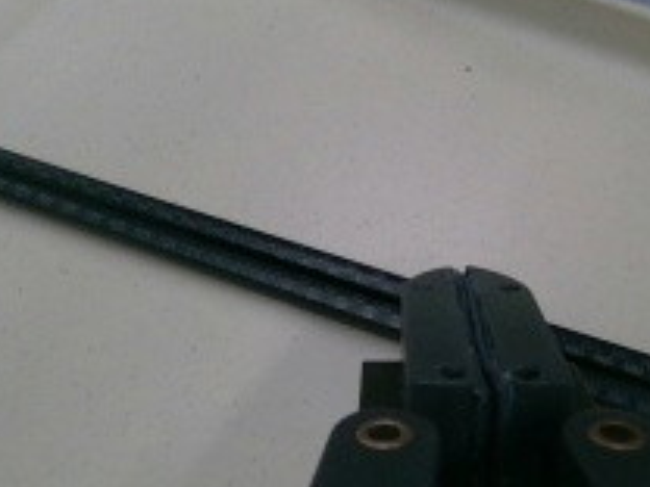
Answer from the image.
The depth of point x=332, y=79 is 14cm.
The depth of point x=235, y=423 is 11cm.
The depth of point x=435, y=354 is 7cm.
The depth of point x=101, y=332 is 12cm.
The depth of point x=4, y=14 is 16cm.
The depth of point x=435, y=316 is 8cm.
